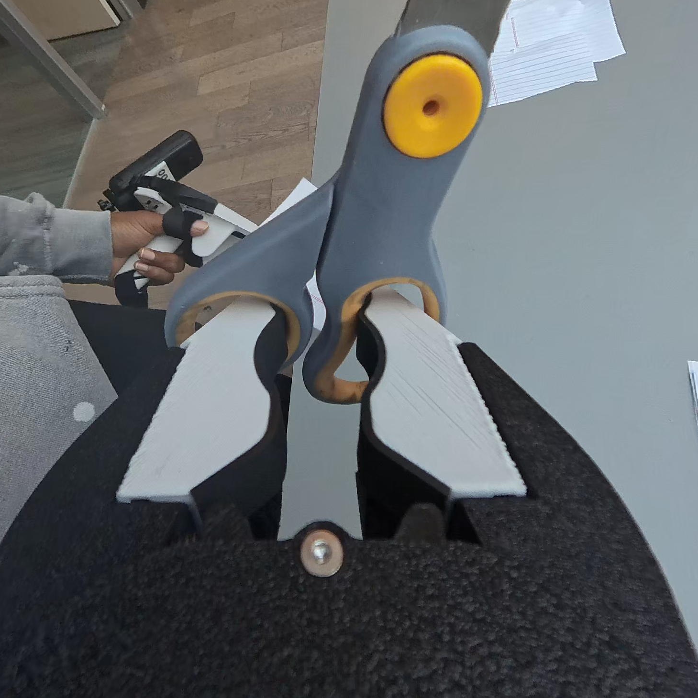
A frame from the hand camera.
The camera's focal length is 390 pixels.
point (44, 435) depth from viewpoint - 7.2 inches
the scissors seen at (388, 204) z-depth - 3.2 inches
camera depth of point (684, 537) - 10.8 inches
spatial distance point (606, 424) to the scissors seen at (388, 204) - 11.6 inches
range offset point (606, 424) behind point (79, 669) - 10.1 inches
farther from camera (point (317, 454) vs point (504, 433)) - point (317, 454)
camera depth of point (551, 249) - 13.8 inches
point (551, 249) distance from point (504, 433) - 13.1 inches
